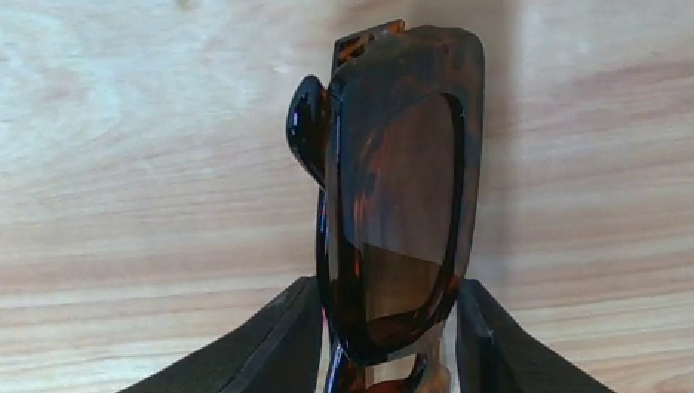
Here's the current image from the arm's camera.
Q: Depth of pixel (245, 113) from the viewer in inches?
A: 5.4 inches
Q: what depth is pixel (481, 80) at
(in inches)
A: 5.0 inches
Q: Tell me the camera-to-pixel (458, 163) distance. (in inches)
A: 5.2 inches
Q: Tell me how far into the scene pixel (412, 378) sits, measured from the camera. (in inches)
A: 5.7 inches
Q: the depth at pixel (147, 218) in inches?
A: 6.0 inches
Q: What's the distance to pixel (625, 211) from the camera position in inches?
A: 5.6 inches
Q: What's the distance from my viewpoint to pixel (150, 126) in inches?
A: 5.5 inches
